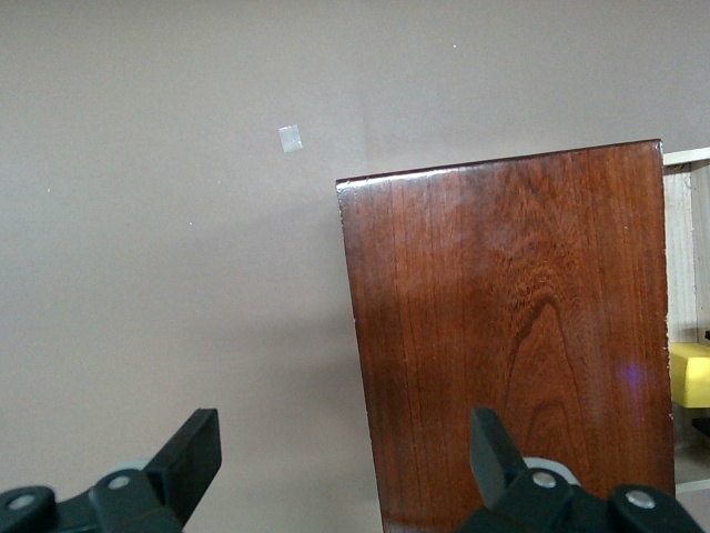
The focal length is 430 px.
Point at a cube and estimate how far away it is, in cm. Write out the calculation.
Pixel: (690, 372)
Edge pixels: (689, 342), (689, 409)
Apparent span = 409 - 342 = 67 px
Physical span ≈ 6.7 cm
Depth = focal length * physical span / apparent span = 430 * 6.7 / 67 = 43.0 cm
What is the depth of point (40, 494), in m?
0.10
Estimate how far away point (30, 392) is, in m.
0.57
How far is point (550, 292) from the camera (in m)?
0.34
